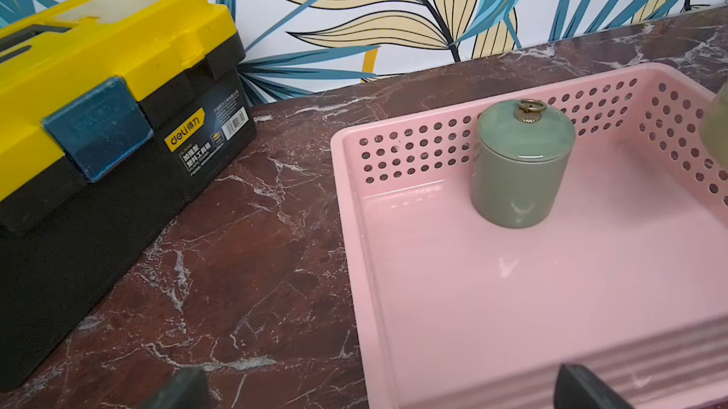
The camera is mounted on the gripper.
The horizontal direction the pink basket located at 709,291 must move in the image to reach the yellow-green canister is left.
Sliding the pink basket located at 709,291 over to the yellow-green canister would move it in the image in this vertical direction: up.
